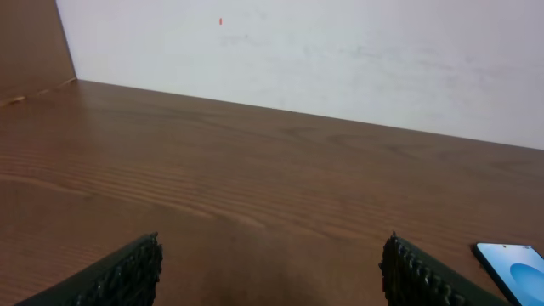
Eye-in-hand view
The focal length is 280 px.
Determine how far the end effector tips are from the phone. Report lengths in meters. Format: JSON
Answer: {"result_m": 0.347}
